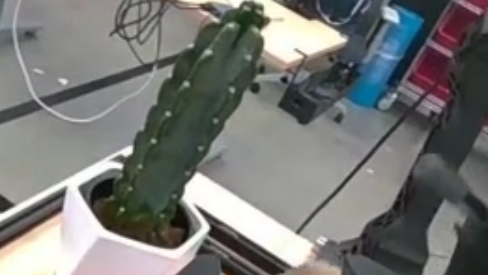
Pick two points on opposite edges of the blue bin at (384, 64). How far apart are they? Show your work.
True size ≈ 81.8 cm
Edge pixels: (361, 104), (410, 12)
Apparent size = √((410 - 361)² + (104 - 12)²) = 104 px
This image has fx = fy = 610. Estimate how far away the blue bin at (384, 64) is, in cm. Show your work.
Distance = focal length × true size / apparent size = 610 × 81.8 / 104 = 479.8 cm
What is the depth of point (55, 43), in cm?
351.4
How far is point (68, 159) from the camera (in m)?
2.621
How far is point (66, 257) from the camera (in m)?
0.601
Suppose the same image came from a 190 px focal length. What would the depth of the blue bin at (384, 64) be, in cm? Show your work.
Distance = focal length × true size / apparent size = 190 × 81.8 / 104 = 149.4 cm
